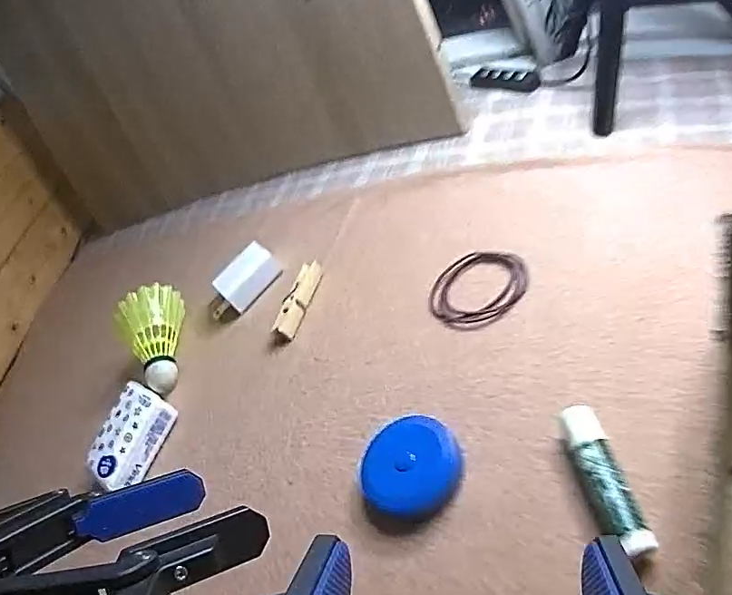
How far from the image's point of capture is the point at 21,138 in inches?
28.27

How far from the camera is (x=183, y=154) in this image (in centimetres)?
58.4

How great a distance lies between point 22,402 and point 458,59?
2.016ft

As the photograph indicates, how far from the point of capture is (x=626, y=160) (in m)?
0.33

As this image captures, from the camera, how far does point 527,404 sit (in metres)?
0.25

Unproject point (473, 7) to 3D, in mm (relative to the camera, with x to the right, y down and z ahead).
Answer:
(91, -291, 496)

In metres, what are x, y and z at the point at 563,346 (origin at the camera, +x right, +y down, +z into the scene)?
(0.097, 0.023, 0.263)

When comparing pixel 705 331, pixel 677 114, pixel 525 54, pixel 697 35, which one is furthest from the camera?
pixel 525 54

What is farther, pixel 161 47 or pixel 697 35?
pixel 161 47

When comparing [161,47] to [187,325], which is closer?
[187,325]

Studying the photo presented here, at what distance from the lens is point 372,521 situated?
25.4 cm

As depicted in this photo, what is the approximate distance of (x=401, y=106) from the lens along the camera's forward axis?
0.45m

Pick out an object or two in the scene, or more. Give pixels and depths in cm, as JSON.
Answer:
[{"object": "stick", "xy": [600, 479], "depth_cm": 19.7}, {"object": "blue disc", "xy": [409, 465], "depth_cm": 24.8}]

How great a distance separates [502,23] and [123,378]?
1.573 feet

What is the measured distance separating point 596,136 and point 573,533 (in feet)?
0.92

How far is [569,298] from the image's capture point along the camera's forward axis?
0.919 feet

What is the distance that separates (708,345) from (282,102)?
0.41 meters

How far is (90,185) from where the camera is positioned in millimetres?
694
